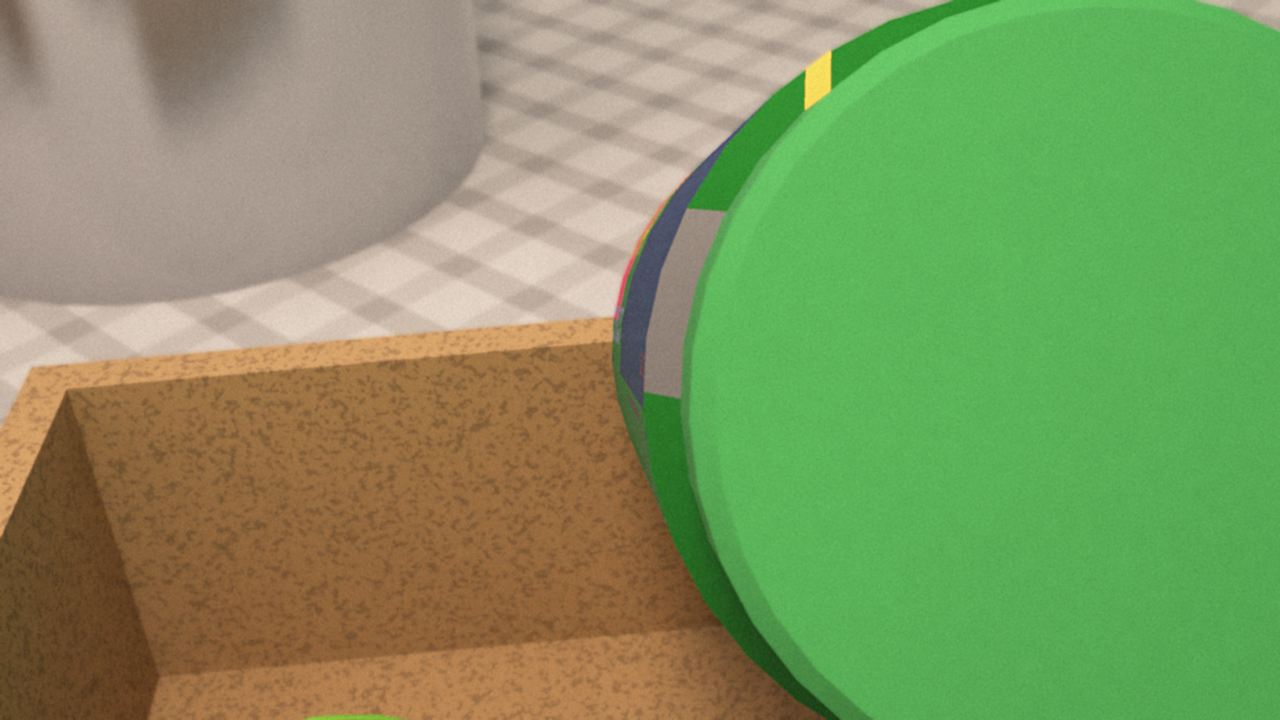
Query: The surface at x=859, y=247 vs the surface at x=688, y=598: is the first one nearer the camera? Answer yes or no.
Result: Yes
Query: Let me know the depth of the surface at x=1117, y=541.
Result: 136 millimeters
Query: Would the surface at x=918, y=557 be farther from the viewpoint than the surface at x=151, y=258? Answer yes or no.
Result: No
Query: Is the gap between the camera and the surface at x=206, y=180 smaller than 620 millimeters? Answer yes or no.
Result: Yes
Query: Give me the range from the camera to the surface at x=825, y=590.
Result: 135 millimeters
Query: what is distance between the surface at x=206, y=180 and the surface at x=688, y=598
Result: 205 millimeters
Query: If I drew a straight line from the surface at x=825, y=590 to the surface at x=918, y=557, how long would it be?
Result: 9 millimeters
